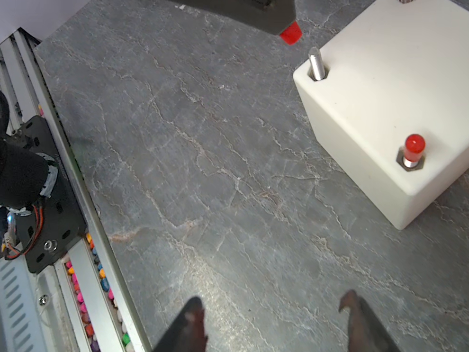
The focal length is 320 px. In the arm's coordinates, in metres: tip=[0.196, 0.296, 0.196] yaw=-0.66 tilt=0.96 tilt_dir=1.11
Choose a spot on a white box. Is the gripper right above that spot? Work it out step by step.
White box: at (417, 76)
Going straight down, the gripper lands at: (337, 313)
Error right in the image ≈ 0.069 m
Error up in the image ≈ 0.122 m
Image right, in the arm's axes = (cos(yaw), sin(yaw)) = (cos(-0.66), sin(-0.66)) = (0.790, -0.613)
Image up, in the arm's axes = (-sin(yaw), cos(yaw)) = (0.613, 0.790)
Move = error right × image right + error up × image up = 0.069 × (0.790, -0.613) + 0.122 × (0.613, 0.790) = (0.129, 0.054) m
New position = tip + move = (0.196, 0.296) + (0.129, 0.054) = (0.325, 0.350) m
Distance to move = √(0.129² + 0.054²) = 0.140 m
Lined up (within 0.02 m)? 0.140 ≥ 0.02, so no
